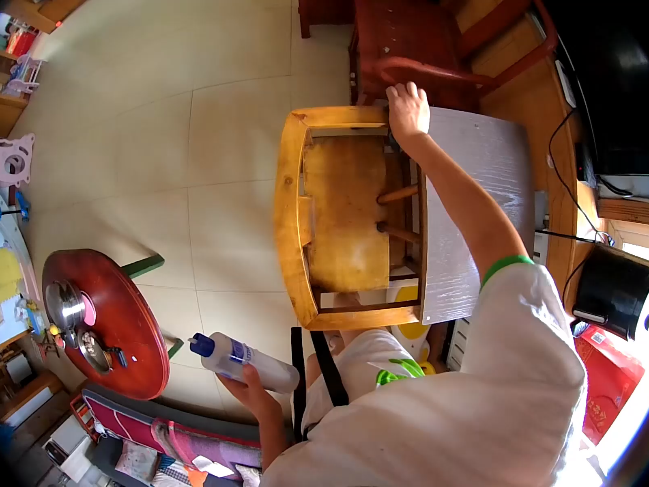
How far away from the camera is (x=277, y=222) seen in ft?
1.580

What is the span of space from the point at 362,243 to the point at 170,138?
1.292 m

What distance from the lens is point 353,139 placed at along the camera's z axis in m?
0.610

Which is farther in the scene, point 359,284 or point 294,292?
point 359,284

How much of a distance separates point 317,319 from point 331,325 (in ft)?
0.115

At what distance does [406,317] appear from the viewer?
0.514 meters

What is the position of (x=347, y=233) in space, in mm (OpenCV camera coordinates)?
(58, -27, 642)

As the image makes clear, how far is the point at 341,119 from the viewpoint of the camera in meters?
0.451

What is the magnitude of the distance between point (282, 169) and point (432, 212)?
12.09 inches

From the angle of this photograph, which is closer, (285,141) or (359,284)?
(285,141)

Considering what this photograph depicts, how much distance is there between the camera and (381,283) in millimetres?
677

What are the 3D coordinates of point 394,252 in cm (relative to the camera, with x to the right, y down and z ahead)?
(25.9, 3.5, 89.4)

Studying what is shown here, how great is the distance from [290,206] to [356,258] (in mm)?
263

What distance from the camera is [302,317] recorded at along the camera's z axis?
508 mm

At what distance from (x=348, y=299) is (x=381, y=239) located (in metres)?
0.239

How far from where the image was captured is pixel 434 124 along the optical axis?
1.480 feet

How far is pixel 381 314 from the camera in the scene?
0.505 m

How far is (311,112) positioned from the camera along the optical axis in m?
0.449

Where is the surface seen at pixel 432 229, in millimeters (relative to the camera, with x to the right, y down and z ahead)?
(217, -27, 469)

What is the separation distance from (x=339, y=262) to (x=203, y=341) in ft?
1.385
